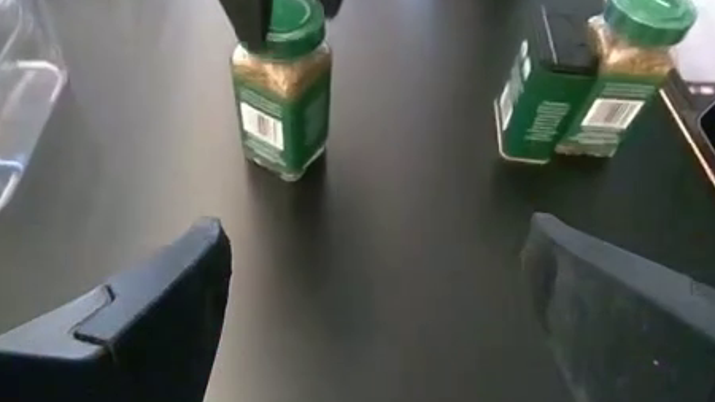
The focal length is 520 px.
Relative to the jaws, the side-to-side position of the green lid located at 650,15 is 16 centimetres right.
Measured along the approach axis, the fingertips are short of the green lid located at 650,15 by 18 centimetres.
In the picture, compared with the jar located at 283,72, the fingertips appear lower.
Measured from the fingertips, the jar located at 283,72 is 16 centimetres away.
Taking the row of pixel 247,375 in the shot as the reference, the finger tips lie above it.
